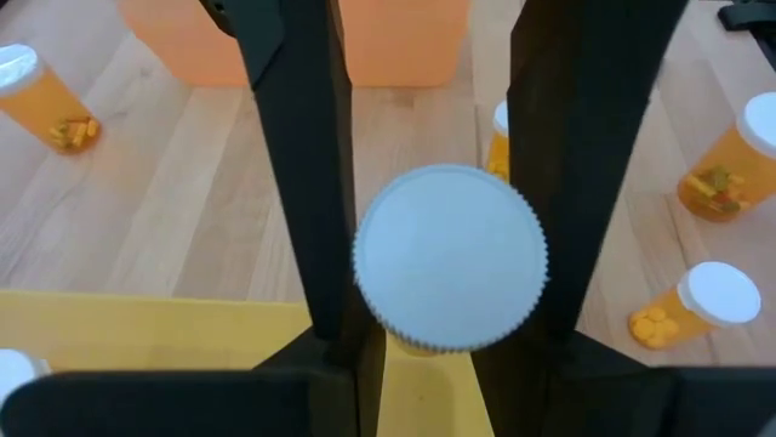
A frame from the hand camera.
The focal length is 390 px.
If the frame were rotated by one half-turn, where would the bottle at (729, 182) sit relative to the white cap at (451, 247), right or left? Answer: left
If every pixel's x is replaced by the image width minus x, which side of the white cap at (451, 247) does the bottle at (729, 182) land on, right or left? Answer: left
